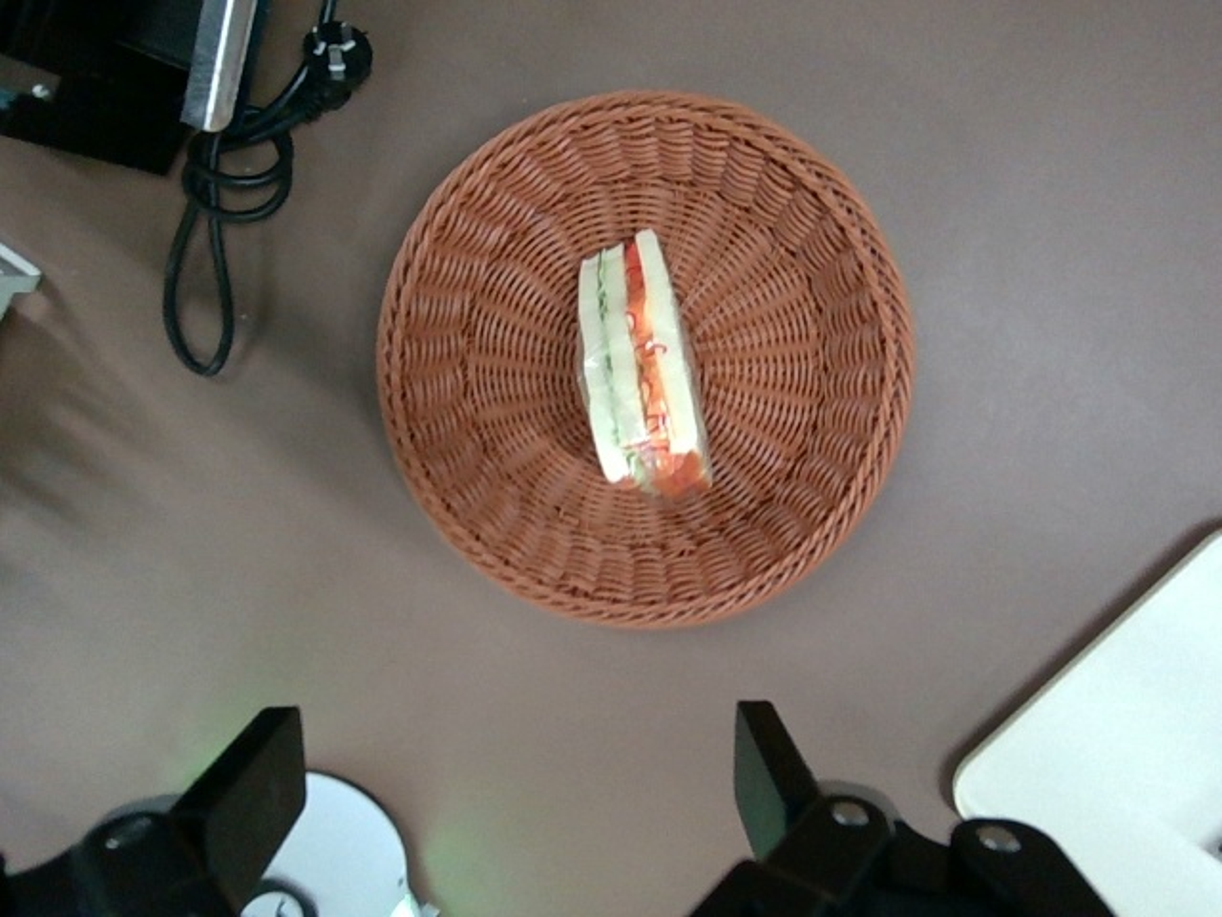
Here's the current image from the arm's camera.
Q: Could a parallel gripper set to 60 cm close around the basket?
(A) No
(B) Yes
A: B
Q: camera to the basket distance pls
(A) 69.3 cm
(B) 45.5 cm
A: B
